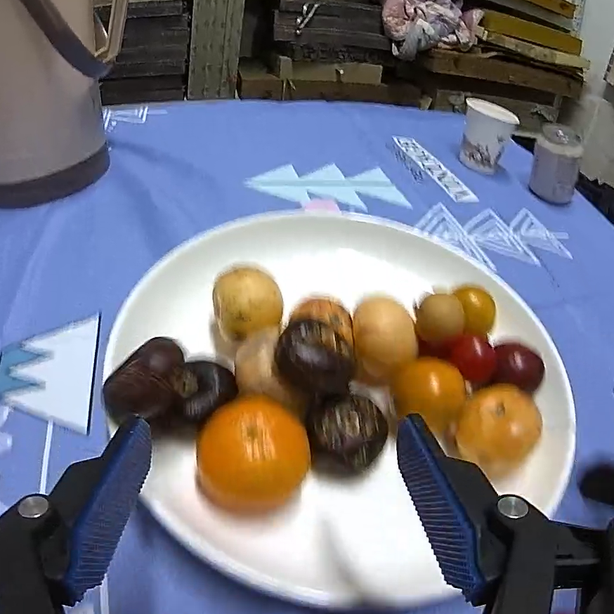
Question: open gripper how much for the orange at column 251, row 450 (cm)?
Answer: Close to 4.6 cm.

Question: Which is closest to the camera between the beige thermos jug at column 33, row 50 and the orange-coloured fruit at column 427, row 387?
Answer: The orange-coloured fruit is closer to the camera.

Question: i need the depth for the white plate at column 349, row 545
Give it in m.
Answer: Depth: 0.168 m.

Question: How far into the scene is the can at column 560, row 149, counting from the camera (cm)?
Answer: The camera is 41.1 cm from the can at column 560, row 149.

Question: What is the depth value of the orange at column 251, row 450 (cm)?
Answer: 16.0 cm.

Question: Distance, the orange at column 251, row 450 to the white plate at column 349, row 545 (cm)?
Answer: roughly 6.5 cm

